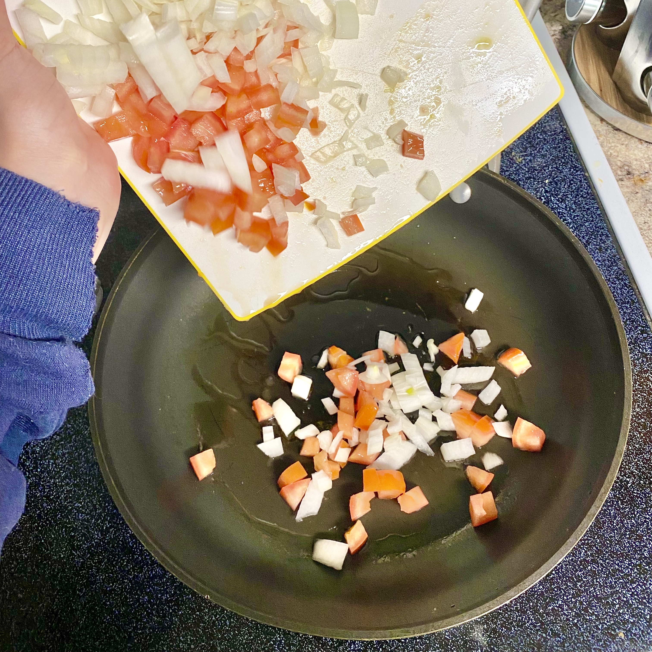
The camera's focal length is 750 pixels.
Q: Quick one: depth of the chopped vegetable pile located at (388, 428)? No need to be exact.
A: 41 centimeters
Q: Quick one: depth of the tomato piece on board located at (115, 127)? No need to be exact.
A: 37 centimeters
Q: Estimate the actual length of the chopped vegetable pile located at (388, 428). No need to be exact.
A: 19 centimeters
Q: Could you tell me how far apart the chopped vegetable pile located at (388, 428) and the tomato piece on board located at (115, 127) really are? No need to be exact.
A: 21 centimeters
